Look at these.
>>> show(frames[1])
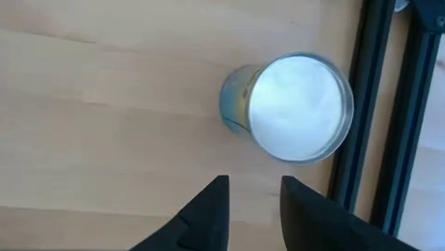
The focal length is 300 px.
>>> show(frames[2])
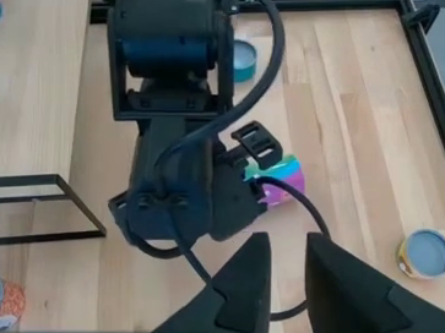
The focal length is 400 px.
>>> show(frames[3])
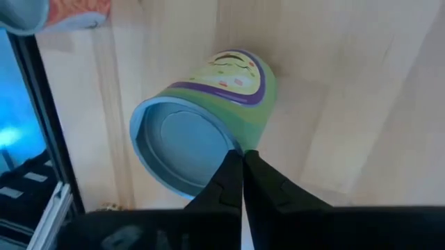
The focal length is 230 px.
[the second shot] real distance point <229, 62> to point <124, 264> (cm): 35.5
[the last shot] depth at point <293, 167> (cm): 20.8
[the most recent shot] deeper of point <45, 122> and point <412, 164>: point <45, 122>
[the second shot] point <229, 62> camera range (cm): 27.0
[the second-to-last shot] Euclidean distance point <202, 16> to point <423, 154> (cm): 48.6
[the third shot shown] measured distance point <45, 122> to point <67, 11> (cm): 17.8
